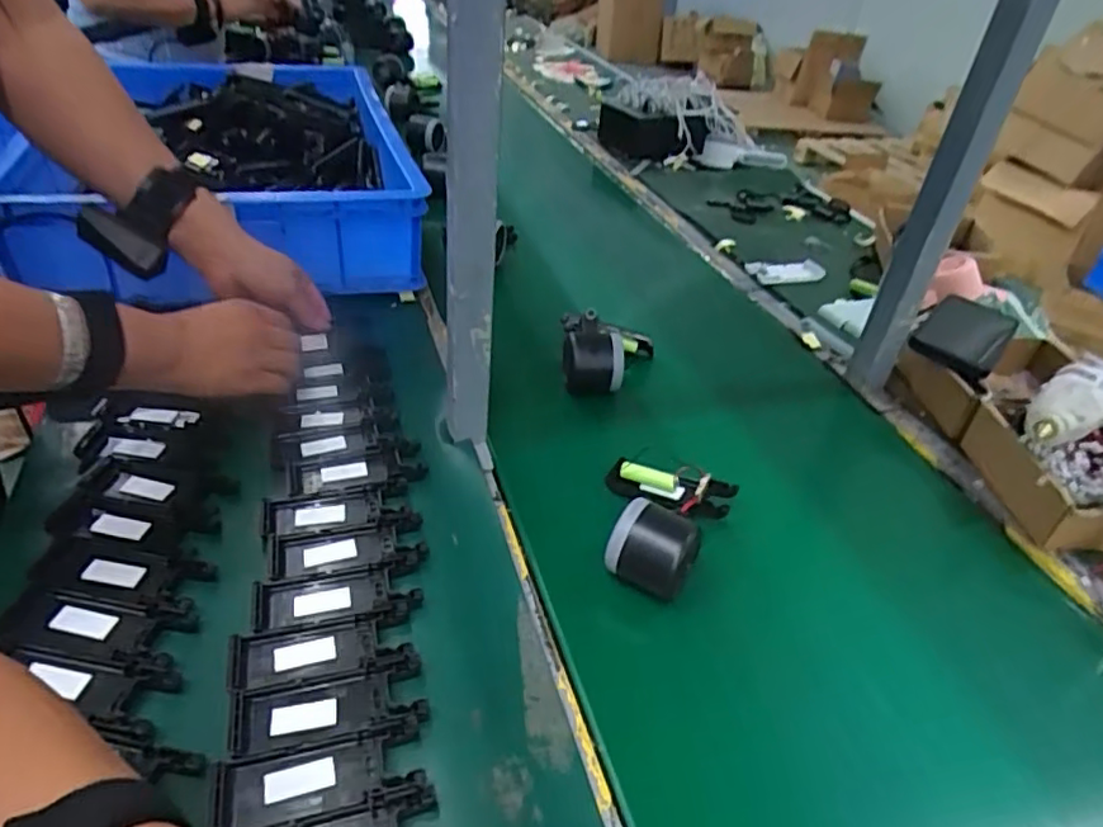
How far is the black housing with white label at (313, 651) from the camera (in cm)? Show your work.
Edge pixels: (229, 672), (416, 652)
Actual size ≈ 11.4 cm
Apparent size = sqrt((416 - 229)^2 + (672 - 652)^2) = 188 px
Focal length ≈ 710 px
Depth = focal length * actual size / apparent size = 710 * 11.4 / 188 = 43.1 cm
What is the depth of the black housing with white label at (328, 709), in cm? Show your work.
Edge pixels: (229, 732), (423, 699)
Actual size ≈ 11.2 cm
Apparent size = sqrt((423 - 229)^2 + (732 - 699)^2) = 197 px
Depth = focal length * actual size / apparent size = 710 * 11.2 / 197 = 40.4 cm
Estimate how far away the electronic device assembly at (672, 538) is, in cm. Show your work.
Edge pixels: (704, 472), (649, 596)
Actual size ≈ 10.4 cm
Apparent size = sqrt((704 - 649)^2 + (596 - 472)^2) = 136 px
Depth = focal length * actual size / apparent size = 710 * 10.4 / 136 = 54.3 cm
